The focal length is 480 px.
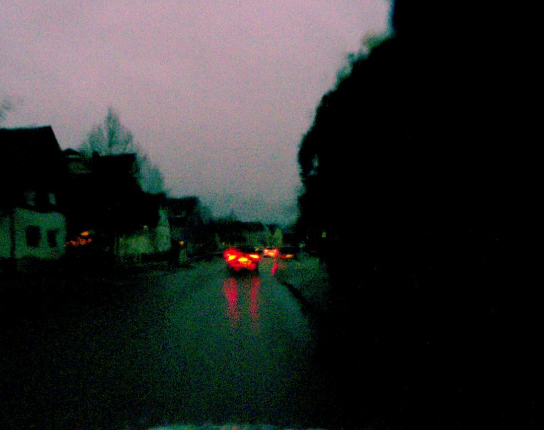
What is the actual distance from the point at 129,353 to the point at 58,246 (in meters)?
32.2

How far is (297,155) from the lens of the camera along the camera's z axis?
1941 centimetres

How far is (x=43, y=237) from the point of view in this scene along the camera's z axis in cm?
3296

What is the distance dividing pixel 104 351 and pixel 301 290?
365 inches

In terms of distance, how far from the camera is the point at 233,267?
1042 inches

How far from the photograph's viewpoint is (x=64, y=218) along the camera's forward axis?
3676 cm

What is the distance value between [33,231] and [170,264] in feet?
45.4

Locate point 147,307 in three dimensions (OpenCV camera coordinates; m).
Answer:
(-3.18, 2.29, 11.61)

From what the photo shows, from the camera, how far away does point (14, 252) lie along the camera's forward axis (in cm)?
2894

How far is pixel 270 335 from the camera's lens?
8057mm

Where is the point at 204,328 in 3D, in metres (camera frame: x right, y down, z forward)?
(-1.32, 2.10, 8.79)

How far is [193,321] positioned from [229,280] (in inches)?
658

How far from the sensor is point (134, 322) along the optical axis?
9351mm

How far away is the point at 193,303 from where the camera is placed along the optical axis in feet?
41.4

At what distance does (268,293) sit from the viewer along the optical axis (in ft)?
51.6

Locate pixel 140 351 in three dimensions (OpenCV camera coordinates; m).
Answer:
(-1.96, 1.97, 6.72)

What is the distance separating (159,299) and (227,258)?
12.3m
